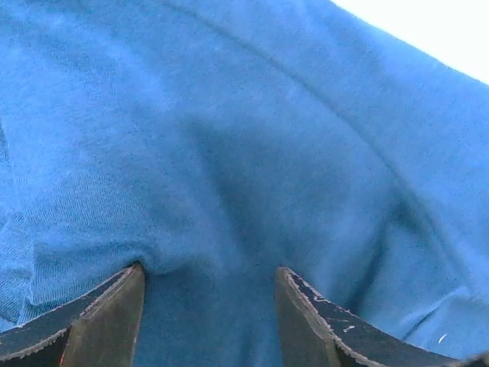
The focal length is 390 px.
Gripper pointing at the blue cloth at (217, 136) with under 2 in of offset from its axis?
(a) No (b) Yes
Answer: b
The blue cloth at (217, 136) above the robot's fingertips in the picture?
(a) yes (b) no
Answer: a
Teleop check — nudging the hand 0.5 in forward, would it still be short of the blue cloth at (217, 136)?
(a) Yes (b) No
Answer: a
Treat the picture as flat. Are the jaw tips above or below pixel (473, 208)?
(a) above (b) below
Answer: b
